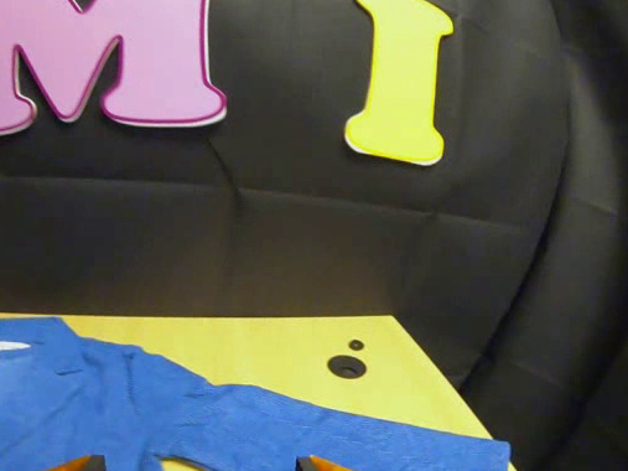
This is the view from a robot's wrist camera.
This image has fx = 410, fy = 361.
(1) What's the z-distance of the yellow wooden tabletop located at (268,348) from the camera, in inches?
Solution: 20.2 in
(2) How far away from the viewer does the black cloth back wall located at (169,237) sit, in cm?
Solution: 51.5 cm
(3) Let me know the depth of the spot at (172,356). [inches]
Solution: 17.8 in
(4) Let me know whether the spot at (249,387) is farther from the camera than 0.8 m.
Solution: no
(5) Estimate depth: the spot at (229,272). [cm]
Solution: 56.5 cm
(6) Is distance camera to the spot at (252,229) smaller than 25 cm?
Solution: no
